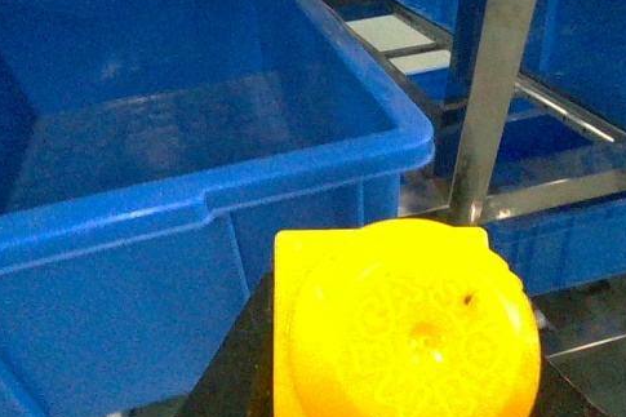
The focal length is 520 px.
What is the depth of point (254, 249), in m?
0.254
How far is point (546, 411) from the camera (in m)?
0.066
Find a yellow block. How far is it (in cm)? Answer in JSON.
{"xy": [407, 345], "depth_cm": 6.0}
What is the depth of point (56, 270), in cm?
22.8
